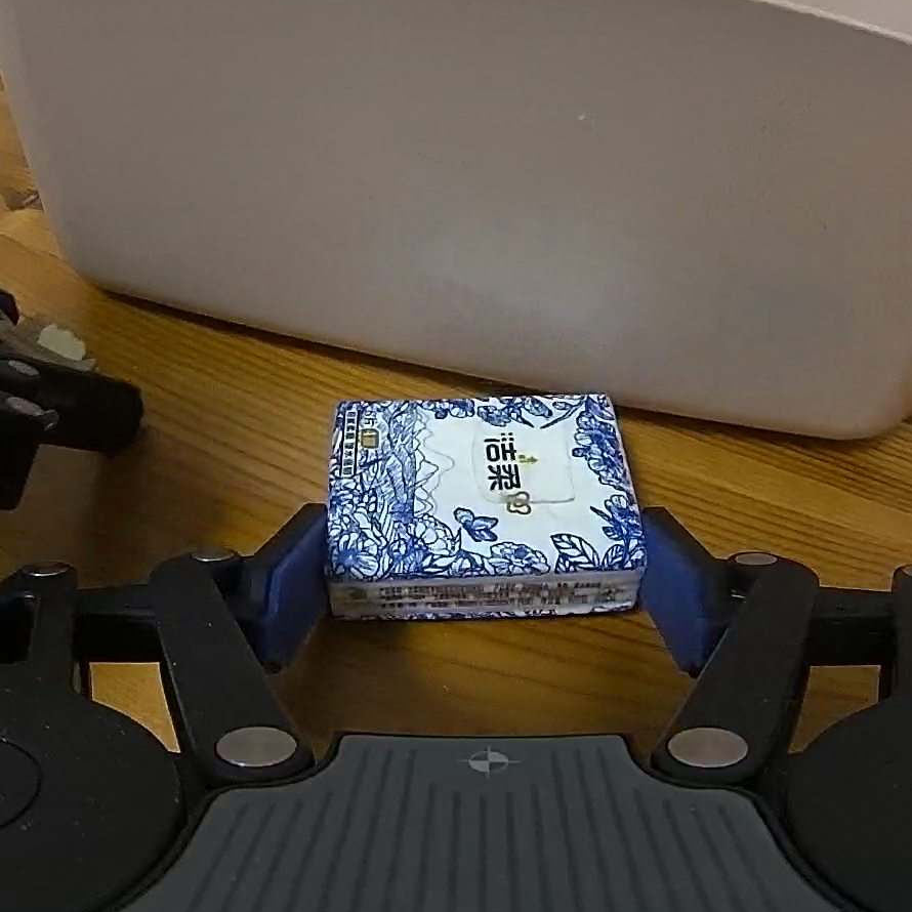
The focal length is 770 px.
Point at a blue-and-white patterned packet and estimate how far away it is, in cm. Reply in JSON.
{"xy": [494, 504], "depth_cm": 13.5}
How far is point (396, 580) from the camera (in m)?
0.126
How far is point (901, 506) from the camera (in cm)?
18.9
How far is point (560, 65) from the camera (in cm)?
13.2
